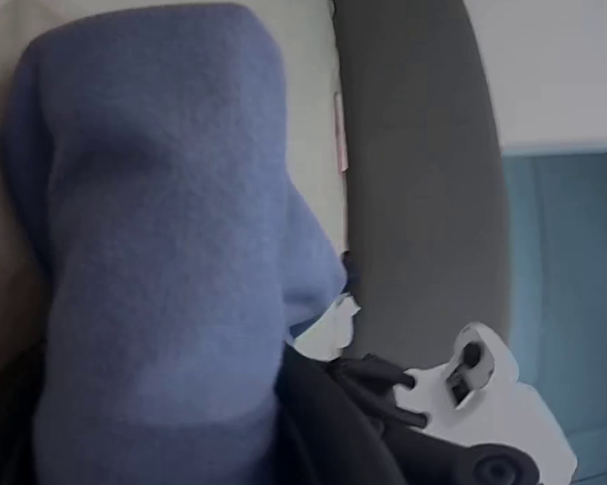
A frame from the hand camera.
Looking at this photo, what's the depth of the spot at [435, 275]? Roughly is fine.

44 inches

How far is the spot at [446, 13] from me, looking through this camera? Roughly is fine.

48 inches

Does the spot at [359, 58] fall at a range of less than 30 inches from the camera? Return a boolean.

false

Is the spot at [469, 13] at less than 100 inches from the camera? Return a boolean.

true

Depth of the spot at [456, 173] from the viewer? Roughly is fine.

45 inches

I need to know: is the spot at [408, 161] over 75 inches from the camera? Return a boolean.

false

